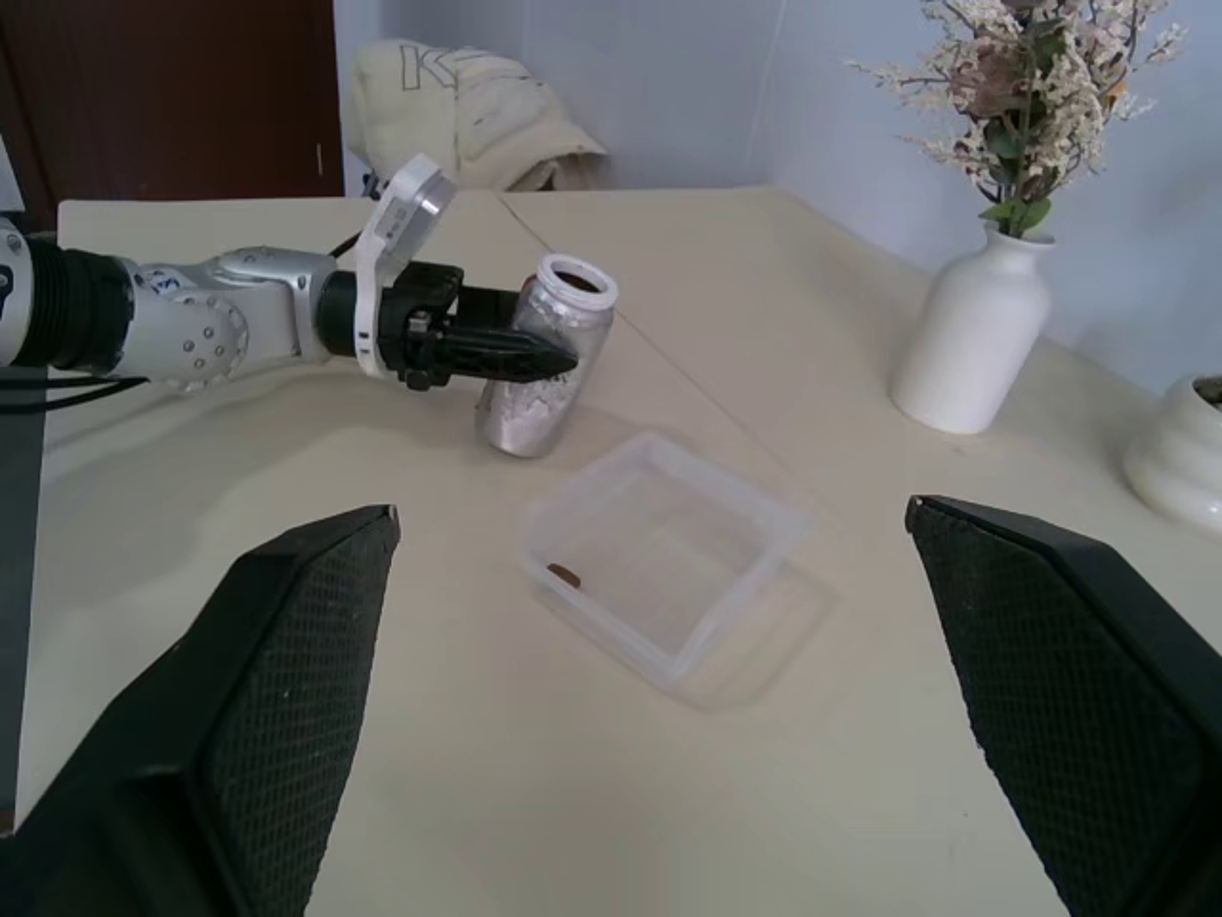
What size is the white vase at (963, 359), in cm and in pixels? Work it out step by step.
True span ~ 13.9 cm
Edge pixels: (934, 426), (1017, 239)
Span in pixels = sqrt((1017 - 934)**2 + (426 - 239)**2) = 205 px
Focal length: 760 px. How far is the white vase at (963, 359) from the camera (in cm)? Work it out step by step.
Depth = focal length * true span / span in pixels = 760 * 13.9 / 205 = 51.5 cm
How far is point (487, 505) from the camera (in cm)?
41.6
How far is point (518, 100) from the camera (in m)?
1.305
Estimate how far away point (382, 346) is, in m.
0.395
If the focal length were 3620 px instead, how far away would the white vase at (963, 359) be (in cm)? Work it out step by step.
Depth = focal length * true span / span in pixels = 3620 * 13.9 / 205 = 245.5 cm
